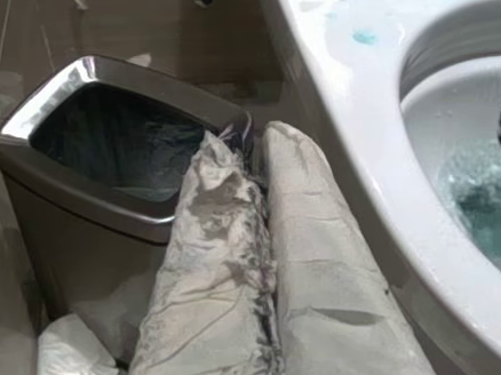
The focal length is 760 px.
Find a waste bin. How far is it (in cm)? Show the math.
Pixel: (97, 142)
Edges: (41, 288), (154, 71)
Apparent size = sqrt((154 - 41)^2 + (288 - 71)^2) = 245 px
Real size ≈ 27.6 cm
Depth = focal length * real size / apparent size = 760 * 27.6 / 245 = 85.6 cm
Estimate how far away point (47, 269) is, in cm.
83.2
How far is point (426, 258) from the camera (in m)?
0.469
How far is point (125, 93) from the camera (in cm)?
79.0
